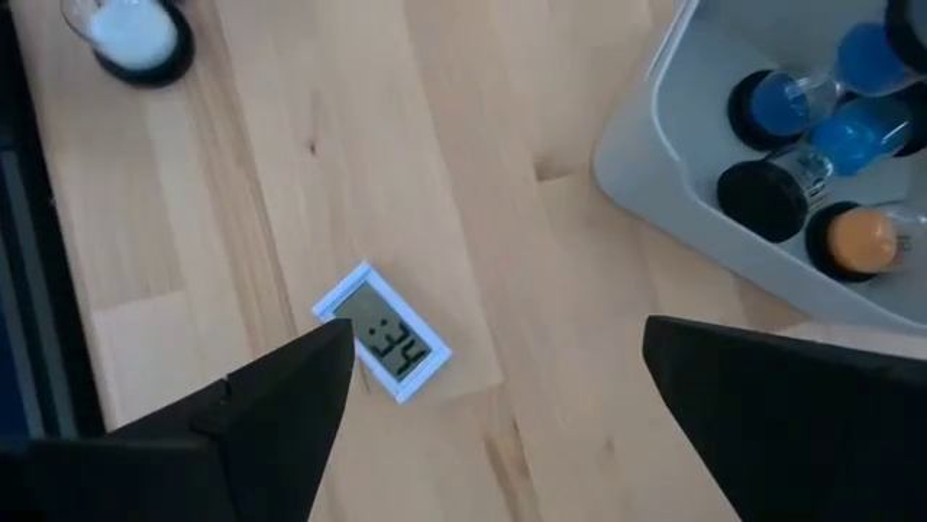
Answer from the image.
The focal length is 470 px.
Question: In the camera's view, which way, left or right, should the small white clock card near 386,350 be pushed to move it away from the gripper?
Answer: left

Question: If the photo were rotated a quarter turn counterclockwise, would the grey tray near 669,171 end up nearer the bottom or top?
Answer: top

